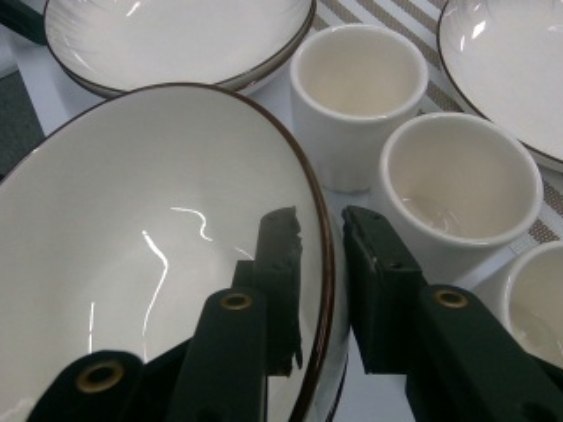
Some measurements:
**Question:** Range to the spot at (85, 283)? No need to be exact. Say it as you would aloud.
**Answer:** One hundred sixty-six millimetres.

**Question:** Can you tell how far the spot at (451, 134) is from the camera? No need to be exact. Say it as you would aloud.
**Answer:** One hundred sixty-seven millimetres.

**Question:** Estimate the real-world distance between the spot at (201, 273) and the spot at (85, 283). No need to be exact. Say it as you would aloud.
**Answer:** Fifty millimetres.

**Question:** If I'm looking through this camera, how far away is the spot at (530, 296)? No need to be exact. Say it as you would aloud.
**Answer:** One hundred sixty-eight millimetres.

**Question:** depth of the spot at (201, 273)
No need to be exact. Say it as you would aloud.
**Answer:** One hundred seventy millimetres.

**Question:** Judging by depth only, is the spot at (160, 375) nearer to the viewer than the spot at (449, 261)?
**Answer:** Yes.

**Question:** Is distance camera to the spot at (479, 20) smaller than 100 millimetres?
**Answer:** No.

